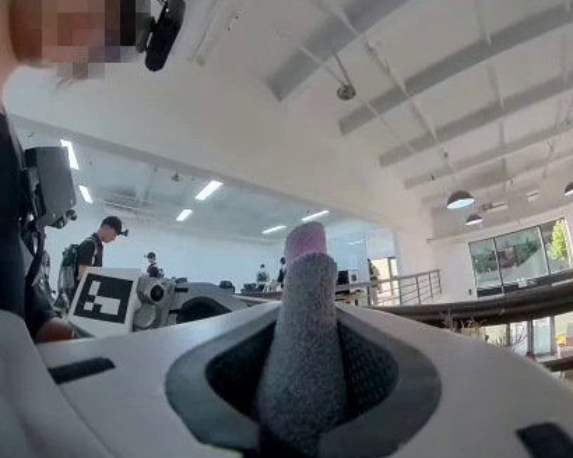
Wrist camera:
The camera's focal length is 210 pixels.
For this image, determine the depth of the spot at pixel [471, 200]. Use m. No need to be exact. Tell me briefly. It's roughly 2.9 m from the lens.
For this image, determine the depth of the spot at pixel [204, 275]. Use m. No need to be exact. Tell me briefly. It's roughly 6.4 m from the lens.
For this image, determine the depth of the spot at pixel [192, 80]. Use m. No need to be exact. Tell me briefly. It's roughly 1.9 m from the lens.
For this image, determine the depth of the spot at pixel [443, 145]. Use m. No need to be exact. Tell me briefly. It's roughly 3.7 m from the lens.
